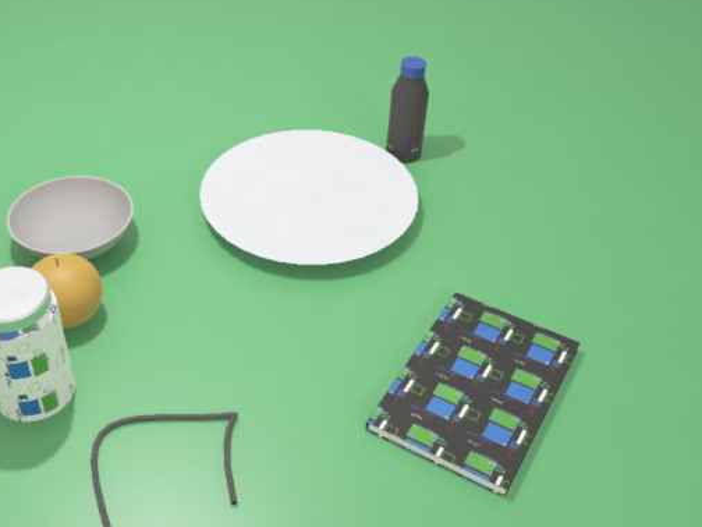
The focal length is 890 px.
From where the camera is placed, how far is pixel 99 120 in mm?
1165

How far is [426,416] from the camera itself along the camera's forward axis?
820 millimetres

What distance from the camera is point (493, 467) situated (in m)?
0.782

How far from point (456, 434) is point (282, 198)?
383mm

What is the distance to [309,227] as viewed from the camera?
102.0cm

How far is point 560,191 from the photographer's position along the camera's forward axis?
110.3cm

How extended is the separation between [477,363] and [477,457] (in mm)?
111

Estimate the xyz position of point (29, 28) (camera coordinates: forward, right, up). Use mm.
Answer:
(1338, -489, 357)

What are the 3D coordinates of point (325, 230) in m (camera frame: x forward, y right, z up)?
(1.018, -0.029, 0.037)

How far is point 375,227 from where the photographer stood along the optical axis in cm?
101.8

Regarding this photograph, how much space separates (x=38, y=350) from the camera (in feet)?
2.452

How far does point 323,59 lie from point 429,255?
44.6 cm

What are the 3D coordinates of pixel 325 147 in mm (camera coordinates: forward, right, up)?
(1124, -33, 147)

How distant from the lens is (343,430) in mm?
818

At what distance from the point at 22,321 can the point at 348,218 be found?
42.4 cm

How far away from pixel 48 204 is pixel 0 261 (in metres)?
0.088

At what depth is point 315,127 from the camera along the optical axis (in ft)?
3.869
